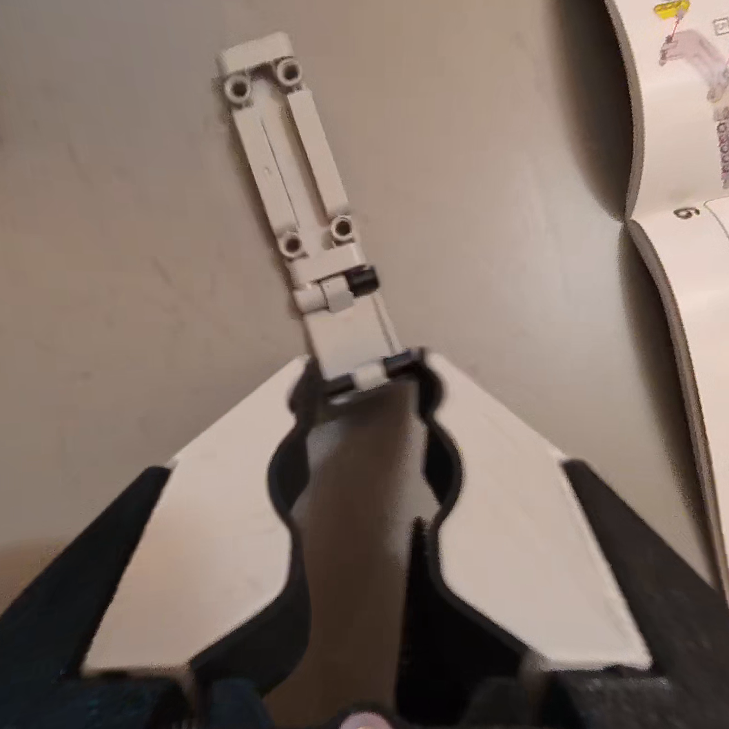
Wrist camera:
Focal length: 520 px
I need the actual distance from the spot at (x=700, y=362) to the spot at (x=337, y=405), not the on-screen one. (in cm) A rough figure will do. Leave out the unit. 11
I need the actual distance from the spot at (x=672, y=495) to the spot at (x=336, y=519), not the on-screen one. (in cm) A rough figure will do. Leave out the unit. 11
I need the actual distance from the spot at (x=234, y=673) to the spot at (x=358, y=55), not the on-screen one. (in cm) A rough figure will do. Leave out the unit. 18
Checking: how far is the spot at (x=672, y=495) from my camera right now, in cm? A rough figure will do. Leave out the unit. 16
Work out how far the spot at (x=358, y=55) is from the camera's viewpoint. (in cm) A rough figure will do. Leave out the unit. 17
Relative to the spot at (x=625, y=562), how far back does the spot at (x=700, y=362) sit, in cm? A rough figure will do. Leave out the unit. 8
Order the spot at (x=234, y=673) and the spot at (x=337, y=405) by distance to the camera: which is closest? spot at (x=234, y=673)
